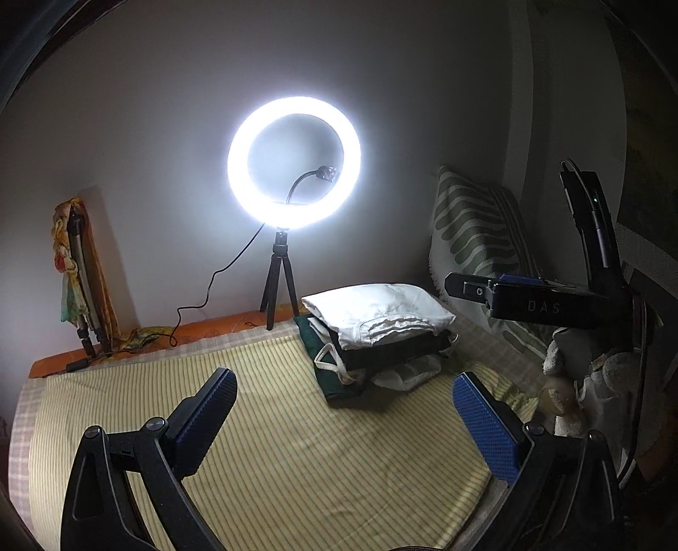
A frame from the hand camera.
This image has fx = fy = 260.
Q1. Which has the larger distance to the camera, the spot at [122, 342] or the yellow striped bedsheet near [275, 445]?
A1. The spot at [122, 342]

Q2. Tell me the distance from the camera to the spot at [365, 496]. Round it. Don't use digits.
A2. Ten inches

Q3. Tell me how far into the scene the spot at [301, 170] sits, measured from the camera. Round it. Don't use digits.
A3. Nineteen inches

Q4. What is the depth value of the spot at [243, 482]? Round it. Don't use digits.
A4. Ten inches

